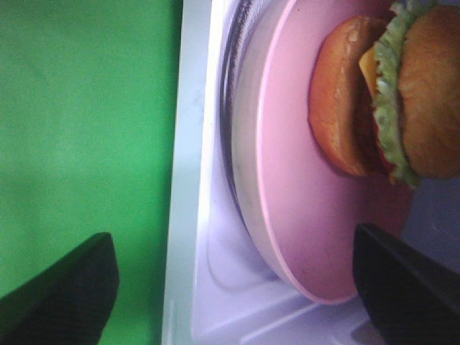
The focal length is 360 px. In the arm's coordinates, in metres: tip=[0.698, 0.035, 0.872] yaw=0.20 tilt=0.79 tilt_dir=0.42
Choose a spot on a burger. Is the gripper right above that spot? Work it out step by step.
Burger: at (392, 89)
Going straight down, the gripper lands at: (83, 186)
Gap right in the image ≈ 0.135 m
Gap up in the image ≈ 0.052 m
Image right, in the arm's axes = (cos(yaw), sin(yaw)) = (cos(0.20), sin(0.20)) = (0.980, 0.199)
Image up, in the arm's axes = (-sin(yaw), cos(yaw)) = (-0.199, 0.980)
Move = gap right · image right + gap up · image up = 0.135 · (0.980, 0.199) + 0.052 · (-0.199, 0.980) = (0.122, 0.078) m
Target = tip + move = (0.698, 0.035) + (0.122, 0.078) = (0.820, 0.113) m
Distance to move = √(0.122² + 0.078²) = 0.145 m
Lined up (within 0.02 m)? 0.145 ≥ 0.02, so no
